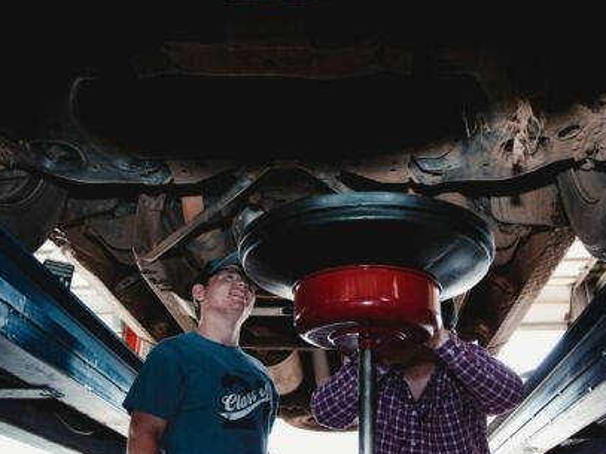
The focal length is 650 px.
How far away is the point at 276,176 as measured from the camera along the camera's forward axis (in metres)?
1.69

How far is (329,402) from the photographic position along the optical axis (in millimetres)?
1085

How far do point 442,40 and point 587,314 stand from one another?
60 cm

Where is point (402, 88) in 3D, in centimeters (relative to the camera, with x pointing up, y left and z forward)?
(34, -25, 160)

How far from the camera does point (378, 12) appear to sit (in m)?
1.19

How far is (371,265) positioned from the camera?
2.37 ft

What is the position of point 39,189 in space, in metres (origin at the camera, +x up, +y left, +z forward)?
(0.09, 0.63, 1.58)

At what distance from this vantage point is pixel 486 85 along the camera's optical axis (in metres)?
1.34

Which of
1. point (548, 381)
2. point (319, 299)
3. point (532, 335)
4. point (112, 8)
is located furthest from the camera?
point (532, 335)

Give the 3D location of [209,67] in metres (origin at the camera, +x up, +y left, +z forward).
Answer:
(0.31, 0.18, 1.27)

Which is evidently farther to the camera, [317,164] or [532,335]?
[532,335]

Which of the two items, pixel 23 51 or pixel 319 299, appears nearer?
pixel 319 299

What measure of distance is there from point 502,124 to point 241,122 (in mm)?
633

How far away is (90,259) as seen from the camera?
185 centimetres

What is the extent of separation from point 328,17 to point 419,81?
15.2 inches

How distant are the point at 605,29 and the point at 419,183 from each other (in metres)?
0.55

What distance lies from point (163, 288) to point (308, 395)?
122 centimetres

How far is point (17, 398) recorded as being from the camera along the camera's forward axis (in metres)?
1.50

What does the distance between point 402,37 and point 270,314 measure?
987mm

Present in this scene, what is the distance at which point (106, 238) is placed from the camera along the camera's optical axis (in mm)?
1796

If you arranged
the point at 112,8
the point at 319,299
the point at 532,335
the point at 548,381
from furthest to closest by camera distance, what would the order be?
the point at 532,335 > the point at 548,381 > the point at 112,8 > the point at 319,299

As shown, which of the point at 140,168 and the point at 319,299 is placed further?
the point at 140,168

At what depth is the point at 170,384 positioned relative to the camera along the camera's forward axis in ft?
3.79
